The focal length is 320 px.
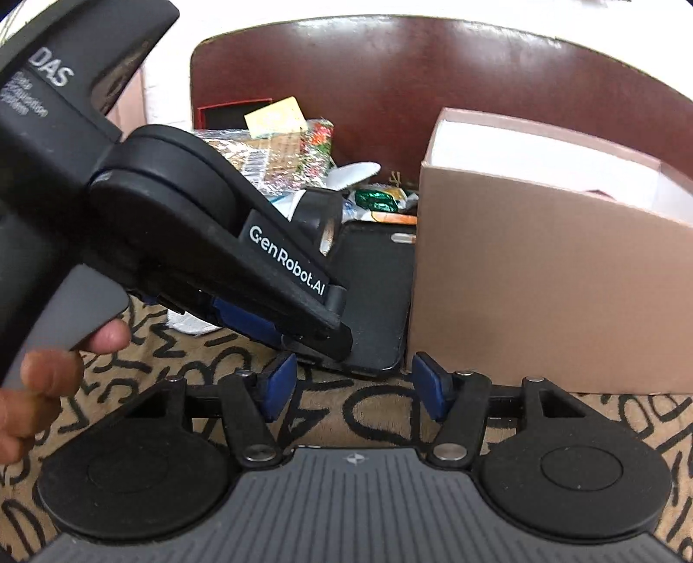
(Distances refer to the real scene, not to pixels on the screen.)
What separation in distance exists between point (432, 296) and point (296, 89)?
1.135 feet

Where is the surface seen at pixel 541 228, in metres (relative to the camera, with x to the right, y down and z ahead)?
(0.071, -0.020, 0.108)

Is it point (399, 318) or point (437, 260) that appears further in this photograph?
point (399, 318)

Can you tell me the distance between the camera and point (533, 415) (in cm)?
6.6

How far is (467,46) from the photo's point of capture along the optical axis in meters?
0.28

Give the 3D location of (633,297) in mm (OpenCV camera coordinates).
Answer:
(128, 8, 108)

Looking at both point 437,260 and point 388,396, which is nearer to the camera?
point 437,260

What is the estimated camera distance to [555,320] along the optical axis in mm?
130

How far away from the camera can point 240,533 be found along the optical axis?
0.04 meters

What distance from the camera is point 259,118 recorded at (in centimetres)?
34.6

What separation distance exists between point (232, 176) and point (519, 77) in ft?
1.17

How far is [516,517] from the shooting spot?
0.04m

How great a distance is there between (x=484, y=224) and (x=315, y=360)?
10.9cm

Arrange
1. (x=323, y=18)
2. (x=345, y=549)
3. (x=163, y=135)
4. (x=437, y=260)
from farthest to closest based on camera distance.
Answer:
(x=323, y=18), (x=437, y=260), (x=163, y=135), (x=345, y=549)

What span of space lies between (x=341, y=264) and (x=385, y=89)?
23.9cm

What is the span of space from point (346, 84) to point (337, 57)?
3.8 cm

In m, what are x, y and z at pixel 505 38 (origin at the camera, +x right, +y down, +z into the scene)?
(0.167, -0.270, 0.257)

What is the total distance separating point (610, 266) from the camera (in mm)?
105

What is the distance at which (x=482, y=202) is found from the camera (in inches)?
4.35

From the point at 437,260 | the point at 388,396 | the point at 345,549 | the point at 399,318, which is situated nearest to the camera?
the point at 345,549

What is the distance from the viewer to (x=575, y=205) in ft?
0.32

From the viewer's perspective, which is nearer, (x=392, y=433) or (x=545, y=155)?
(x=392, y=433)

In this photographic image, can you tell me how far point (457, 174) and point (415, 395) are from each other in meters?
0.11
